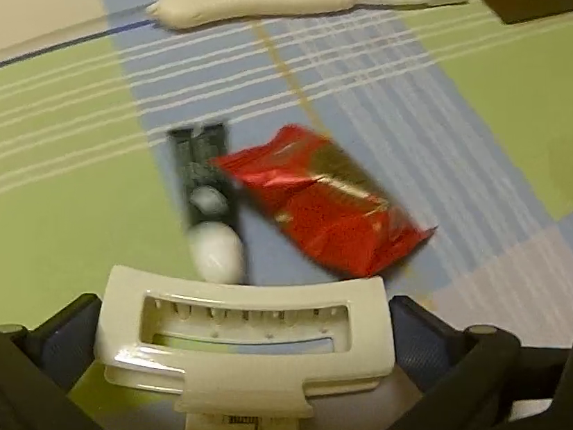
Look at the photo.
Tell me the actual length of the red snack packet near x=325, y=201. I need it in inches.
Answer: 2.5 inches.
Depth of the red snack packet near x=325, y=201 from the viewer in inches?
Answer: 6.8 inches.
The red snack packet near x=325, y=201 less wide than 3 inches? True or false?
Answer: True.
